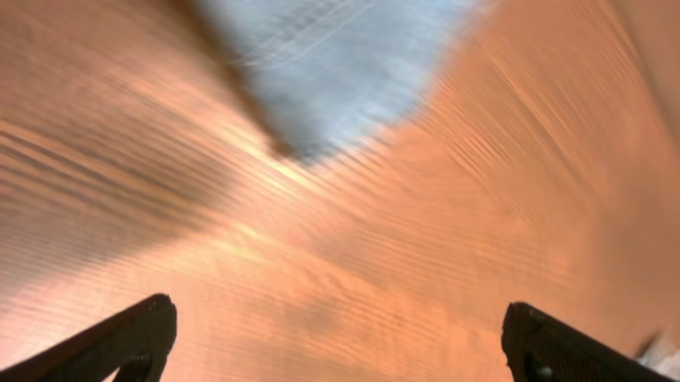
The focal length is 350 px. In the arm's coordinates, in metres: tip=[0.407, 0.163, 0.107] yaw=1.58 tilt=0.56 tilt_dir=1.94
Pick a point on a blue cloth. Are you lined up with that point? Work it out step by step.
Blue cloth: at (336, 59)
Going straight down, the gripper lands at: (229, 199)
Error right in the image ≈ 0.070 m
Error up in the image ≈ 0.080 m
Image right, in the arm's axes = (cos(yaw), sin(yaw)) = (cos(1.58), sin(1.58)) = (-0.009, 1.000)
Image up, in the arm's axes = (-sin(yaw), cos(yaw)) = (-1.000, -0.009)
Move = error right × image right + error up × image up = 0.070 × (-0.009, 1.000) + 0.080 × (-1.000, -0.009) = (-0.081, 0.069) m
Target = tip + move = (0.407, 0.163) + (-0.081, 0.069) = (0.326, 0.232) m
Length of the move = √((-0.081)² + 0.069²) = 0.106 m
Lined up (within 0.02 m)? 0.106 ≥ 0.02, so no
